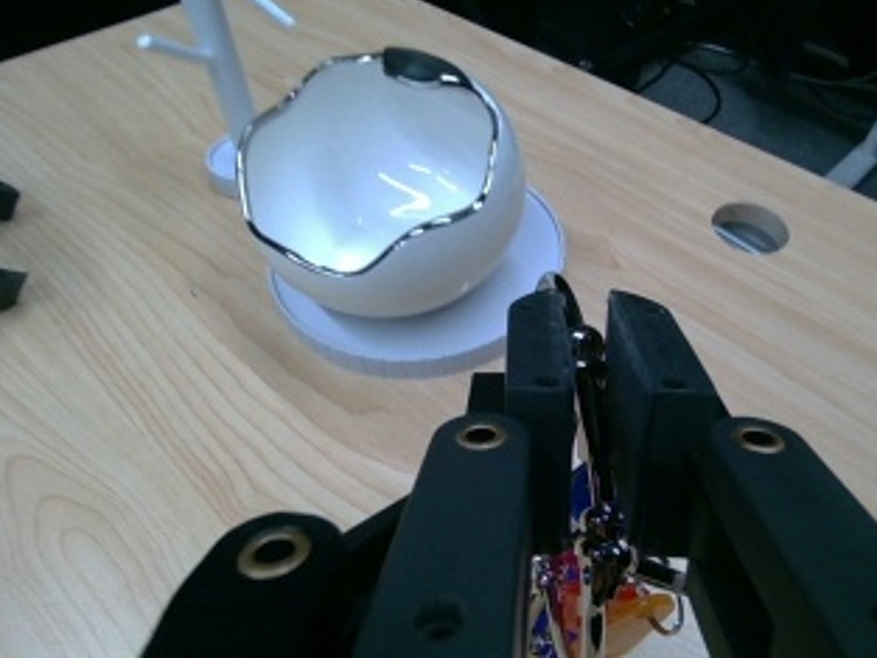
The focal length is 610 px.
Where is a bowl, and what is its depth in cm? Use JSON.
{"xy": [385, 186], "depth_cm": 33.9}
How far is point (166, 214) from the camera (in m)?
0.381
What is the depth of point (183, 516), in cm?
26.1
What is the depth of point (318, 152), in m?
0.327
